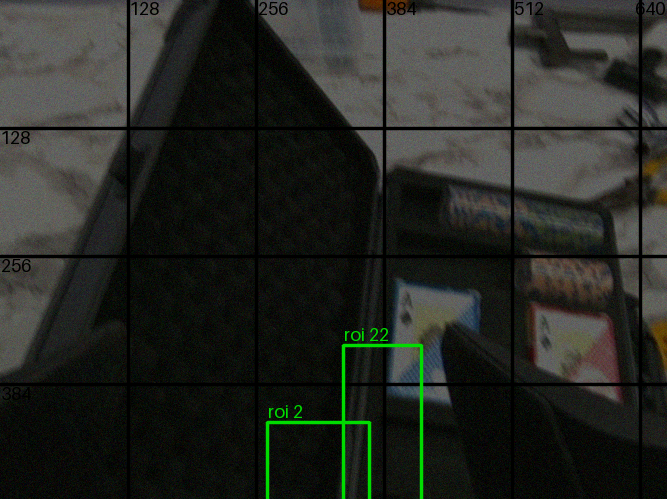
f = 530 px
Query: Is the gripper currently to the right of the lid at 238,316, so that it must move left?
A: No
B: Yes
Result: B
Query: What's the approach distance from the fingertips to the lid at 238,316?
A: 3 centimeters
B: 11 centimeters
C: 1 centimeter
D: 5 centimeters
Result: B
